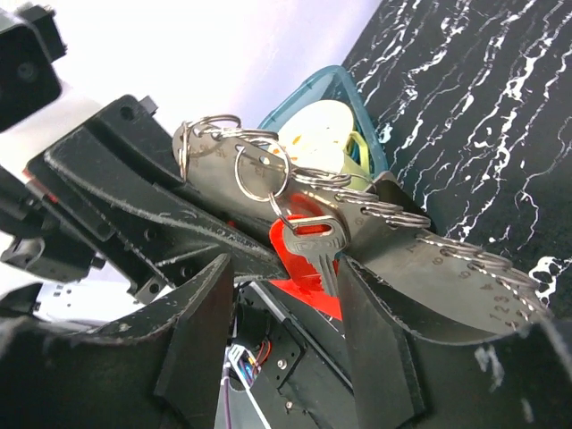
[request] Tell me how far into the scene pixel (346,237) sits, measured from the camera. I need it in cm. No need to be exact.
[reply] 13 cm
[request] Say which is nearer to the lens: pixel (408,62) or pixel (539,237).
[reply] pixel (539,237)
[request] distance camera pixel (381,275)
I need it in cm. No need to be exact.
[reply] 13 cm
